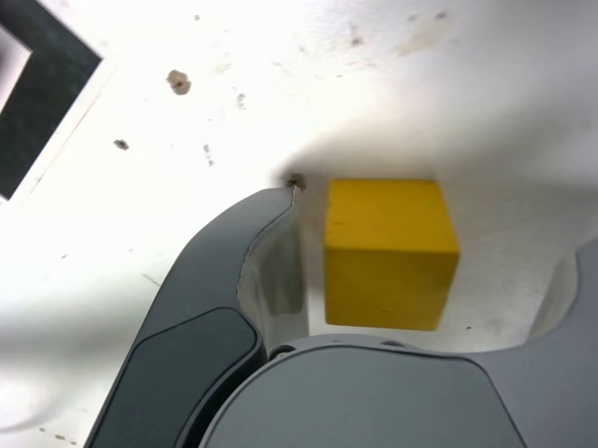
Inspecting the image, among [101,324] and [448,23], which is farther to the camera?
[101,324]

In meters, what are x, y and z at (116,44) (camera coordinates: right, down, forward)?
(-0.060, -0.060, 0.120)

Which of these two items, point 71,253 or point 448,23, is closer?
point 448,23

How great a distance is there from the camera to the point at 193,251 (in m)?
0.093

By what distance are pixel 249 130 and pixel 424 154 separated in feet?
0.211

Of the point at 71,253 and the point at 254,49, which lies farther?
the point at 71,253

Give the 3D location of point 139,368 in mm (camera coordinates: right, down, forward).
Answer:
(-29, 26, 66)

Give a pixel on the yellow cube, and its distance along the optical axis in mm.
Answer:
(389,253), 108 mm

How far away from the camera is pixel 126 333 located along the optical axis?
0.778ft

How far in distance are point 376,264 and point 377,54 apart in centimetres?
6.5

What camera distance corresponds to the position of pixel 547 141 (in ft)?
0.399

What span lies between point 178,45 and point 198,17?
1.1 cm

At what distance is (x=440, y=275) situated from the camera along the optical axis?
109 millimetres

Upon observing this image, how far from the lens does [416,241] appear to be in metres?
0.109

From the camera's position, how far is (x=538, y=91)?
0.112 metres

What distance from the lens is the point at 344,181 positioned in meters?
0.140

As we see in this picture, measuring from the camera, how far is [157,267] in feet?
0.623
